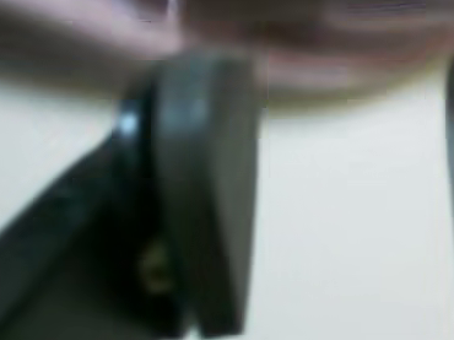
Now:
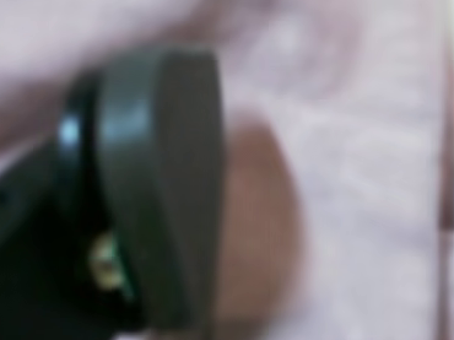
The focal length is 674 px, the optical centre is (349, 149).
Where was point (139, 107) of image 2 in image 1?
moved
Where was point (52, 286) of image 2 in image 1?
on the gripper
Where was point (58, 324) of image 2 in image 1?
on the gripper
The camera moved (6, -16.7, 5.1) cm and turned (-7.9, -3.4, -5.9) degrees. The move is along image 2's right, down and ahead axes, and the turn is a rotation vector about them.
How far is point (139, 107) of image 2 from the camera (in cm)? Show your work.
Same point in image 1: it moved, so can't triangulate
Depth by eye ≈ 8.4 cm
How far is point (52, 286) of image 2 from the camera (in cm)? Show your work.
Same point in image 1: it moves with the camera, so can't triangulate
Depth by eye ≈ 8.2 cm
